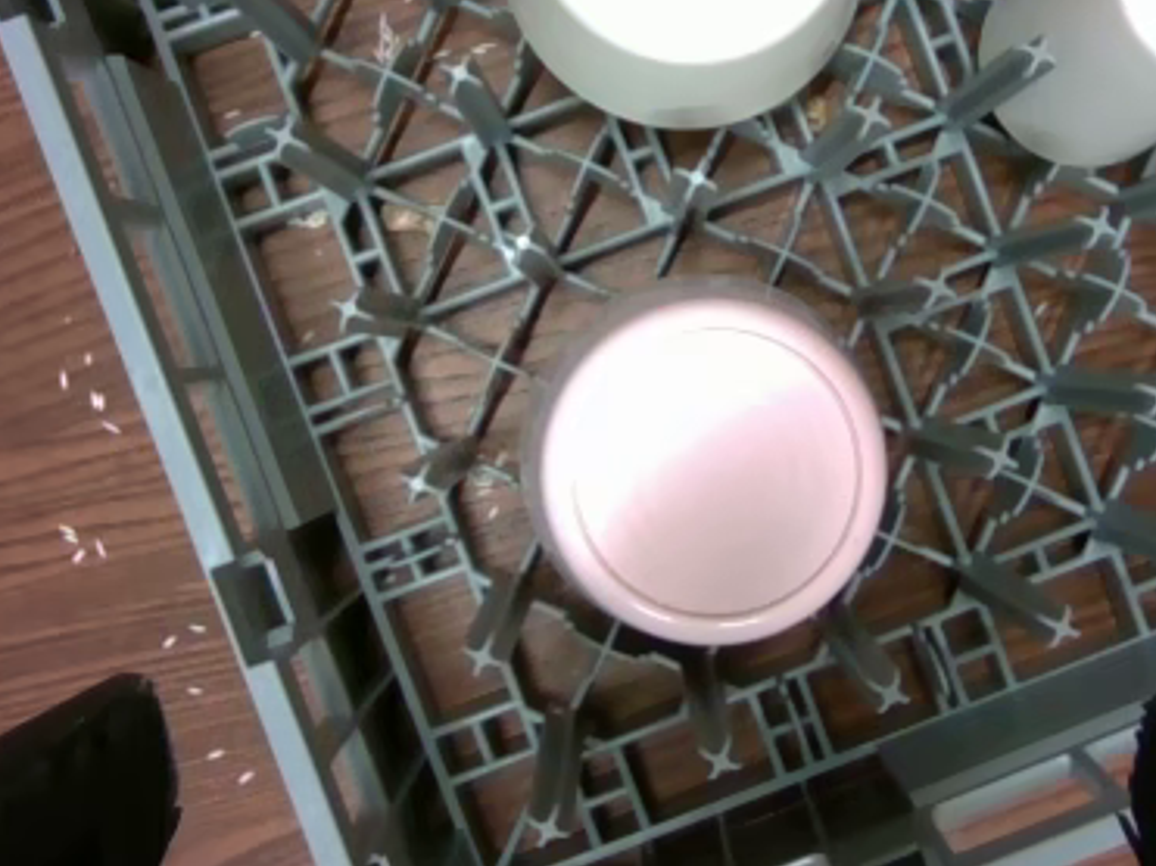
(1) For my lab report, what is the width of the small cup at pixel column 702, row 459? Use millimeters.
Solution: 101
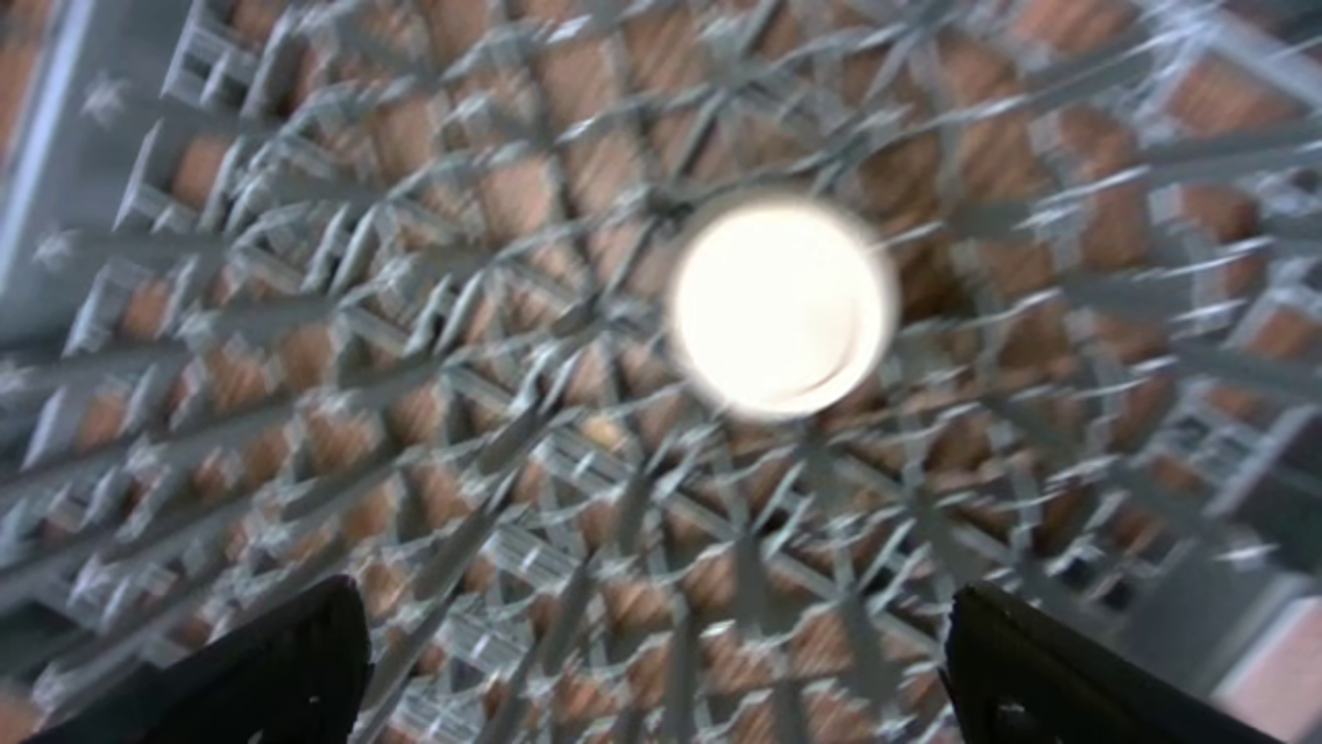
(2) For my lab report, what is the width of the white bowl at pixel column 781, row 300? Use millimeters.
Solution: 58
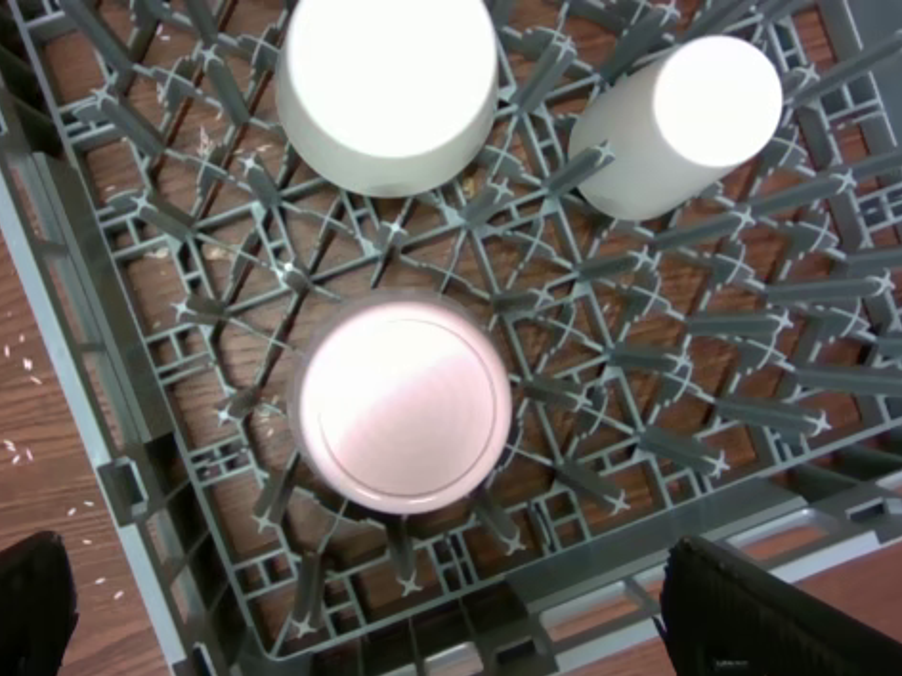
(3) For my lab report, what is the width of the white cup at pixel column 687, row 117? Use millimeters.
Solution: 58
